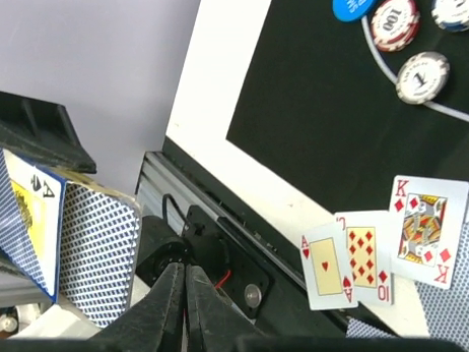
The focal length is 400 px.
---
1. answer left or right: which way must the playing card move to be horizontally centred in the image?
Left.
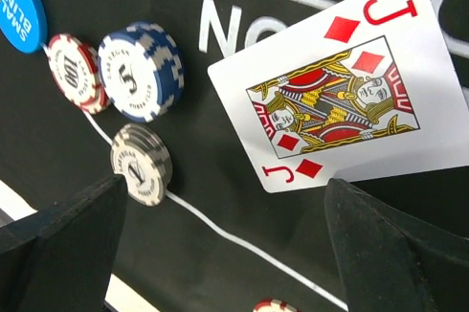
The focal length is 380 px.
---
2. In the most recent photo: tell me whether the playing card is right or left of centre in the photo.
Right.
